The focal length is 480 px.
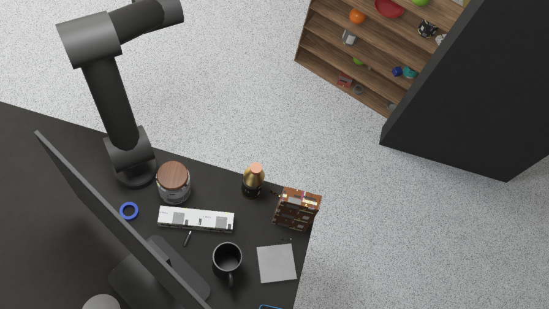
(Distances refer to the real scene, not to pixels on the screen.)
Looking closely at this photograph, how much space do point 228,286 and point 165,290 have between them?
15.9 cm

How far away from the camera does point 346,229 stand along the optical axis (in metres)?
2.15

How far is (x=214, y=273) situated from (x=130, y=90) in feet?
4.47

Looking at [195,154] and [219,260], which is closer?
[219,260]

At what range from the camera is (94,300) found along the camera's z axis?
1.16m

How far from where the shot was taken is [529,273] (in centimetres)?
217.3

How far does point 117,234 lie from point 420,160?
5.556ft

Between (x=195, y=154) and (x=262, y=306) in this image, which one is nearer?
(x=262, y=306)

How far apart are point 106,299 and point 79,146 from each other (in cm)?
43.2

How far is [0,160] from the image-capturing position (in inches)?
50.55

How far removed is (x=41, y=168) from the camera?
129.0cm

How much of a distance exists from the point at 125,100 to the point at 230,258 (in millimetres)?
481

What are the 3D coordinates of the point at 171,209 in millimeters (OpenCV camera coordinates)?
(-268, 145, 1250)

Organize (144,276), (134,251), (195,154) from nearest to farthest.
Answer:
(134,251) < (144,276) < (195,154)

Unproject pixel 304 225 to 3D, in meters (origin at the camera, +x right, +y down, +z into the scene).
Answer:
(0.080, 0.189, 1.264)

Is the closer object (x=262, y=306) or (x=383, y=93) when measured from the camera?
(x=262, y=306)

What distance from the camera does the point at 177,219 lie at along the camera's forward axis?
4.073 ft

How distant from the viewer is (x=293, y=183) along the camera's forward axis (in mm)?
2210

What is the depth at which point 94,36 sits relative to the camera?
91.9cm

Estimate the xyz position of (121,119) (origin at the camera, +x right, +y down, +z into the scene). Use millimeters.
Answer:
(-348, -80, 1084)

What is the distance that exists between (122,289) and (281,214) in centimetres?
43.3

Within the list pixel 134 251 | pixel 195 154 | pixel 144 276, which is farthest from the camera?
pixel 195 154

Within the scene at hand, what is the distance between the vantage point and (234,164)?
7.259ft
